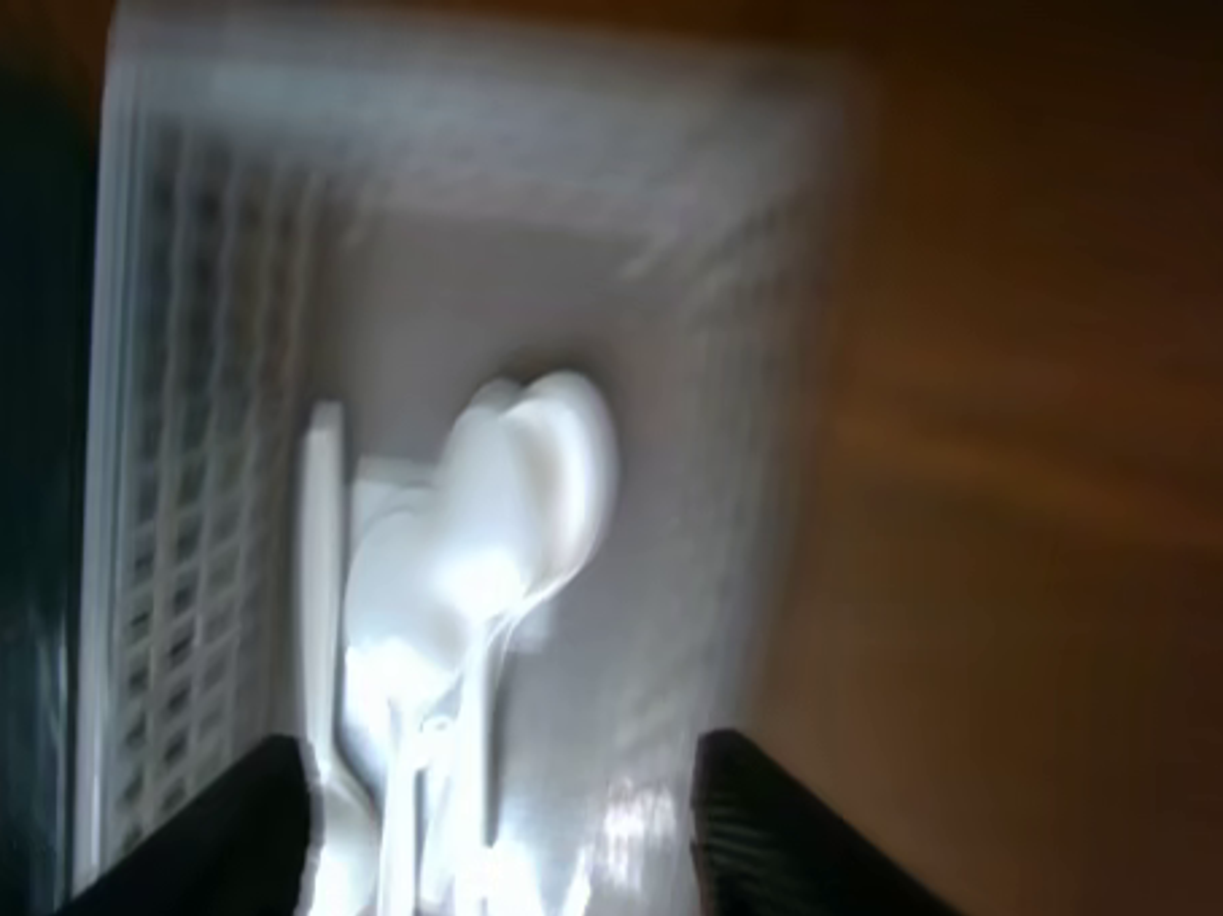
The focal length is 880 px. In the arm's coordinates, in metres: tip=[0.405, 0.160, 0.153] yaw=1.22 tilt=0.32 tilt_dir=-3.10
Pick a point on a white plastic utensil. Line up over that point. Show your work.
White plastic utensil: at (346, 860)
Where the gripper would land: (560, 539)
Gap right in the image ≈ -0.065 m
Gap up in the image ≈ -0.105 m
Image right, in the arm's axes = (cos(yaw), sin(yaw)) = (cos(1.22), sin(1.22)) = (0.344, 0.939)
Image up, in the arm's axes = (-sin(yaw), cos(yaw)) = (-0.939, 0.344)
Move = gap right × image right + gap up × image up = -0.065 × (0.344, 0.939) + (-0.105) × (-0.939, 0.344) = (0.076, -0.097) m
New position = tip + move = (0.405, 0.160) + (0.076, -0.097) = (0.481, 0.063) m
Length of the move = √(0.076² + (-0.097)²) = 0.123 m
Lined up to begin with (within 0.02 m)? 0.123 ≥ 0.02, so no
